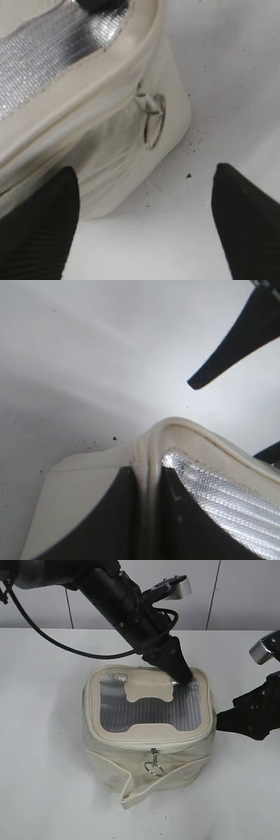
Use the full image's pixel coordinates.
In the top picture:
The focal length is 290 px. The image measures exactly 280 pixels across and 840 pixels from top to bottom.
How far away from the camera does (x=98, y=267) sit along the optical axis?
0.673 feet

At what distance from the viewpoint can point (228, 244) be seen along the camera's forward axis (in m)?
0.105

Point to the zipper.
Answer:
(149, 103)

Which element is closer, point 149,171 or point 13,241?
point 13,241

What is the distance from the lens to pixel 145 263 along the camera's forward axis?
0.197 metres

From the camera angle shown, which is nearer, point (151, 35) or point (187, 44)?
point (151, 35)

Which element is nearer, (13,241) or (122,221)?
(13,241)

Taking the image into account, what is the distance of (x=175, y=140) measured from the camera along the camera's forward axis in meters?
0.200

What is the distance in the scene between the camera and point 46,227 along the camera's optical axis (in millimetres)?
90

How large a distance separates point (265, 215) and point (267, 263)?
13mm

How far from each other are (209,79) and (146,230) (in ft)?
0.407

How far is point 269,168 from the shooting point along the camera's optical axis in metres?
0.193

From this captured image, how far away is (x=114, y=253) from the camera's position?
8.08 inches

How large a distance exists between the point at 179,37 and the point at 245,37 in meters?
0.054

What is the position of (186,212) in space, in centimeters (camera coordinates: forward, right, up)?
(20.0, 3.2, -5.0)

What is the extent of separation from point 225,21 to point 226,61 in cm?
3.9

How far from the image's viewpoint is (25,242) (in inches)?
2.92

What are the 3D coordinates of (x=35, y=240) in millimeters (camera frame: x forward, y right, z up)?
(81, -29, -28)
